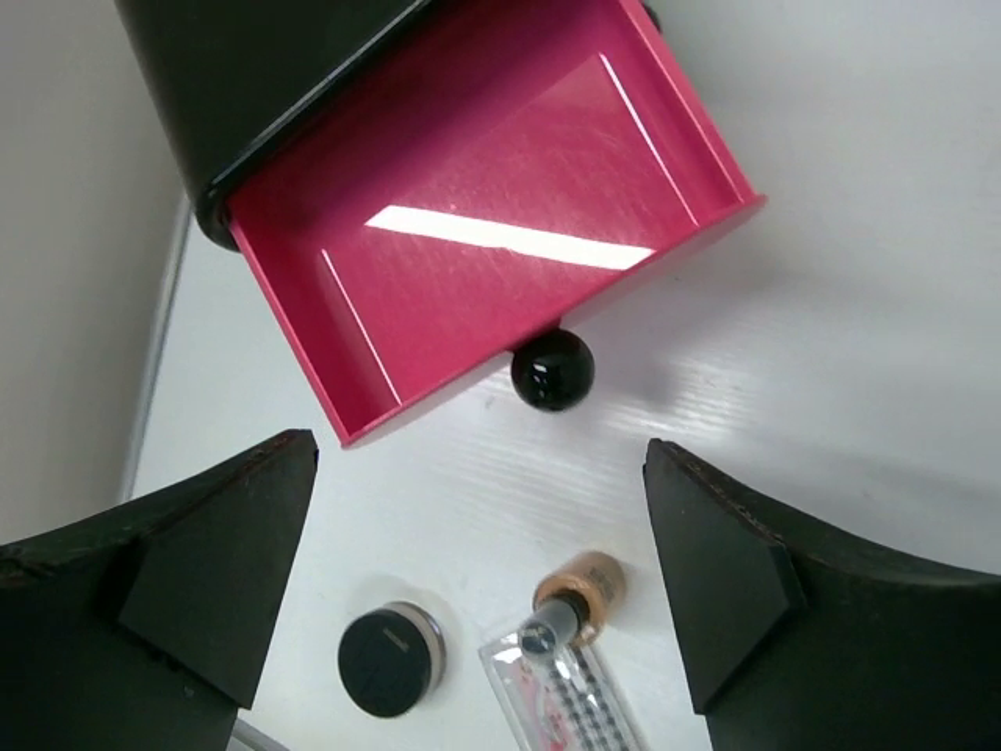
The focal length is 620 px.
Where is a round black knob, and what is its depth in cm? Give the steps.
Pixel: (551, 366)
Edges: (516, 391), (590, 354)
Apparent span = √((590 - 516)² + (391 - 354)²) = 83 px
Physical span ≈ 3.0 cm
Depth = focal length × physical span / apparent span = 620 × 3.0 / 83 = 22.4 cm
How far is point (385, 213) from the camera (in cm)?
25.5
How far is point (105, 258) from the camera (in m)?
0.487
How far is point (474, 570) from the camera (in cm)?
37.5
